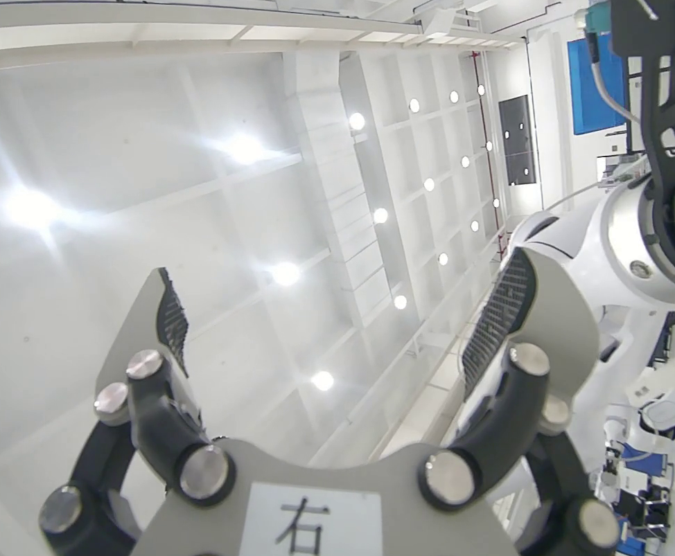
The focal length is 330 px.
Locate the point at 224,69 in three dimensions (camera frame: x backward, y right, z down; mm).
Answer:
(-3881, -1402, -2674)

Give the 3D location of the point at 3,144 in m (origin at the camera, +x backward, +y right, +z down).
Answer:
(-2.587, -3.036, -1.200)

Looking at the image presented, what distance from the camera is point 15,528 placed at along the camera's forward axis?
2955 millimetres

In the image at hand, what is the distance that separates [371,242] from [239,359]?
2920mm

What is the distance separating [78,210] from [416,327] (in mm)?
6112

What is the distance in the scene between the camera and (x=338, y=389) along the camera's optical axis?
19.015 ft

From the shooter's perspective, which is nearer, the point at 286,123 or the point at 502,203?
the point at 286,123

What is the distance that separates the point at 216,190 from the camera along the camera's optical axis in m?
4.032

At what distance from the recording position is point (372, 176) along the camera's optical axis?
6.030 meters

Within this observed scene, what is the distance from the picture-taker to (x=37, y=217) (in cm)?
285.6

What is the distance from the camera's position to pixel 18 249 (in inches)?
109.59

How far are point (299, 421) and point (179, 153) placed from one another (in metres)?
4.228

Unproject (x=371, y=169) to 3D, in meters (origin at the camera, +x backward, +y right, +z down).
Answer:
(-5.980, 0.702, -2.033)

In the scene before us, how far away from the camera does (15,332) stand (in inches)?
112.81

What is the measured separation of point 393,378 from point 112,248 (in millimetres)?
5309

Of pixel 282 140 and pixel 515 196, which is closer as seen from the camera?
pixel 282 140

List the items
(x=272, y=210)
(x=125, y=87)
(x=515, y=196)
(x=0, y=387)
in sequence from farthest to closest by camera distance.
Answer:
1. (x=515, y=196)
2. (x=272, y=210)
3. (x=125, y=87)
4. (x=0, y=387)

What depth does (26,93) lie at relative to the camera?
2634 mm

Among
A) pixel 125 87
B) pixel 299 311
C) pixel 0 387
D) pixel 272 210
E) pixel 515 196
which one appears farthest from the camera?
pixel 515 196

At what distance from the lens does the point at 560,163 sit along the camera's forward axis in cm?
752.9

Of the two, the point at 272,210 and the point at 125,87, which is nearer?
the point at 125,87

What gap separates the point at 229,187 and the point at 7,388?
3.125 meters

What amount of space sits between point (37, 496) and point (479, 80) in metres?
11.088
